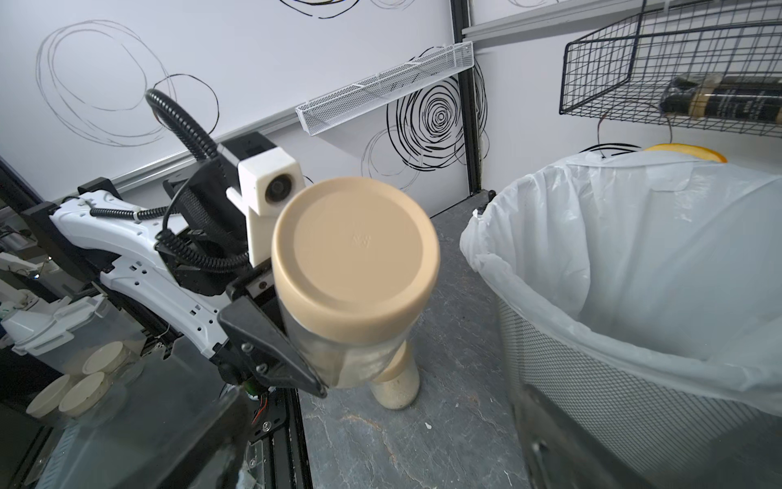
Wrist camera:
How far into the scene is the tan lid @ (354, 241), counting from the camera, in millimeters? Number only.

126

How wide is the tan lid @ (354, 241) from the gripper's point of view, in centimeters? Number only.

7.4

